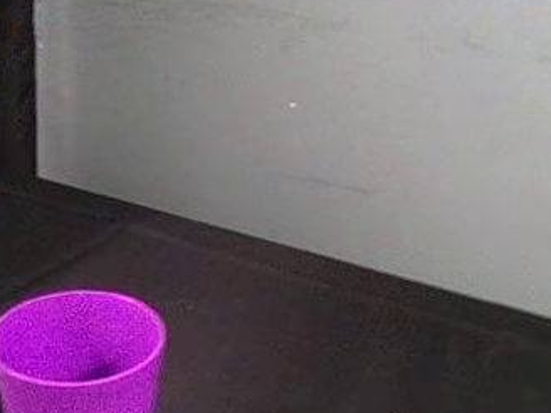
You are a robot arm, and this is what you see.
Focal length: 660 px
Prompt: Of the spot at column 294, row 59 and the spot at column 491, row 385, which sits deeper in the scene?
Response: The spot at column 294, row 59

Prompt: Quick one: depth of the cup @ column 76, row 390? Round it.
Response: Approximately 20 cm

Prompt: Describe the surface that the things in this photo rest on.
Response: It is a dark, nearly black surface that looks mostly plain.

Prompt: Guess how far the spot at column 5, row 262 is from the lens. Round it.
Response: Approximately 45 cm

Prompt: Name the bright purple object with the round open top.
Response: A purple cup

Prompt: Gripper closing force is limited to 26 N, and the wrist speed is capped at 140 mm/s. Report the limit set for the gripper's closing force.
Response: The gripper's closing force is limited to 26 N.

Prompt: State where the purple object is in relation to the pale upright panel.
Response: The purple object is in front of the panel, towards the left.

